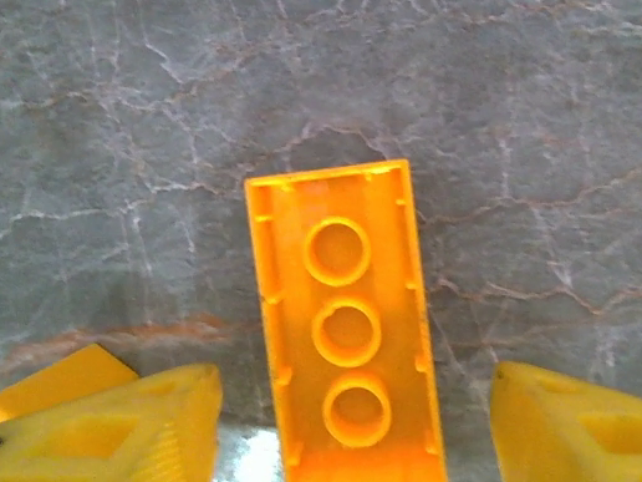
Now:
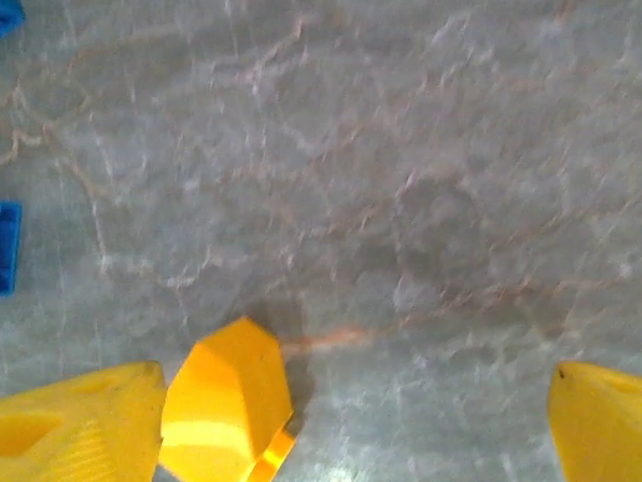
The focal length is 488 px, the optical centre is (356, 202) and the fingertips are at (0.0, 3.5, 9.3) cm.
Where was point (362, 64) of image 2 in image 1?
out of view
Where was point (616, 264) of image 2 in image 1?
[557, 272]
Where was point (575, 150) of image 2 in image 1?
[525, 116]
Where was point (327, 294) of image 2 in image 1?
[183, 271]
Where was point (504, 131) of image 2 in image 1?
[438, 80]
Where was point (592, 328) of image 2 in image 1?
[517, 349]
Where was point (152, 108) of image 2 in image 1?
out of view
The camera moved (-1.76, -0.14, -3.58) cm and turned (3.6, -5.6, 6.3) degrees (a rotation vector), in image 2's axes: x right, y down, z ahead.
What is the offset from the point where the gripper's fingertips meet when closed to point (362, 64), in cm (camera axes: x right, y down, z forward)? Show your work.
Match in image 1: out of view, so can't triangulate
Depth ≈ 14.7 cm
Right of the camera = (x − centre x) × depth / focal length = (362 − 356) × 14.7 / 488 = 0.2 cm
Down from the camera = (y − centre y) × depth / focal length = (64 − 202) × 14.7 / 488 = -4.2 cm
From the fingertips = (right, down, depth) − fingertips = (0.2, -4.2, 14.7) − (0.0, 3.5, 9.3) = (0.2, -7.7, 5.4) cm
Between the fingers? no
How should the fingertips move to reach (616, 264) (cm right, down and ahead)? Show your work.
Match in image 1: (557, 272)
Lens distortion: small
With the camera's turn undone = (557, 272) rotated by (-3.6, 5.6, -6.3) degrees = (626, 281)
Shift in y = 281 − 264 = 17 px
Pixels from centre = 281 − 202 = 79 px
Depth = (focal length × move down − pixels from centre × move ahead) / shift = (488 × (-0.14) − 79 × (-3.58)) / 17 = (-68.32 − (-282.82)) / 17 = 214.5 / 17 = 12.6 cm
Right of the camera = (x − centre x) × depth / focal length = (616 − 356) × 12.6 / 488 = 6.7 cm
Down from the camera = (y − centre y) × depth / focal length = (264 − 202) × 12.6 / 488 = 1.6 cm
From the fingertips = (right, down, depth) − fingertips = (6.7, 1.6, 12.6) − (0.0, 3.5, 9.3) = (6.7, -1.9, 3.3) cm
Between the fingers? no
